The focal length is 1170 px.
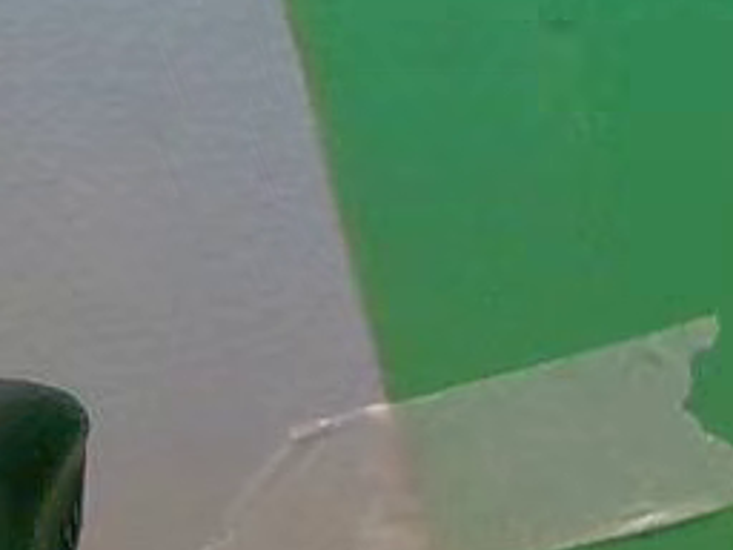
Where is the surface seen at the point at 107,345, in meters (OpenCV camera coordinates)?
(-0.057, 0.015, 0.255)

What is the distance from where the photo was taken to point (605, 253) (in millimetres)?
234

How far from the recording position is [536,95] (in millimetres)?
223

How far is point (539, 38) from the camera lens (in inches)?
8.64

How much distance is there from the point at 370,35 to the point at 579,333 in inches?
2.91

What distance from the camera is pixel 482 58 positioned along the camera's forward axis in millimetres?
220

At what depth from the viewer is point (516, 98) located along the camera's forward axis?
0.223 meters

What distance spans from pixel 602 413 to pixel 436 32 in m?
0.087

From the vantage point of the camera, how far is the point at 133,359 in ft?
0.838

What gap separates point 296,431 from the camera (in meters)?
0.260

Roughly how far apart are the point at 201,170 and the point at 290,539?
85 mm

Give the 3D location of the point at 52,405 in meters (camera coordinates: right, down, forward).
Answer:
(-0.025, 0.011, 0.094)

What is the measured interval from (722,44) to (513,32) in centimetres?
3.9

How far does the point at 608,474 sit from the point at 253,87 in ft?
0.364

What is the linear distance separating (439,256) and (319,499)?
0.064 m

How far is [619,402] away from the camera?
24.5 centimetres

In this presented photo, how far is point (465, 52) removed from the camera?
0.720ft

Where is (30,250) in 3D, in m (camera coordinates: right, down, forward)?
(-0.071, -0.005, 0.248)
